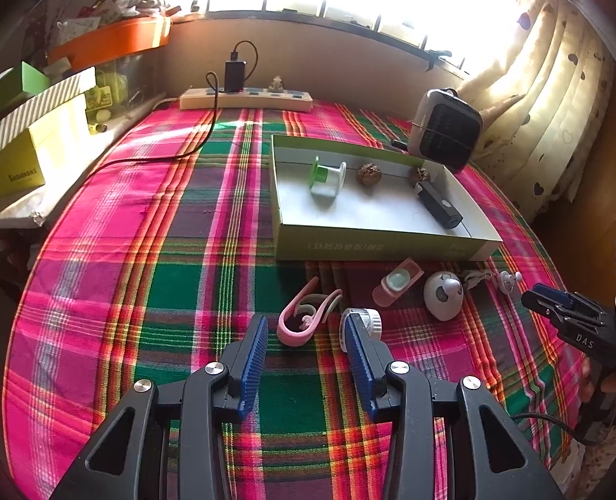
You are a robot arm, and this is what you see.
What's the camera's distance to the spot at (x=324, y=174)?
~23.9 centimetres.

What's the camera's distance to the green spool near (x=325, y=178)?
~24.0 centimetres.

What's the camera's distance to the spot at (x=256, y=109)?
~39.9 centimetres.

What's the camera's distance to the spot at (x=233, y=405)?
~6.3 centimetres.

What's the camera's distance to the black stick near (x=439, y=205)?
~24.8 centimetres.

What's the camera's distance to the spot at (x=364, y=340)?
~9.3 centimetres.

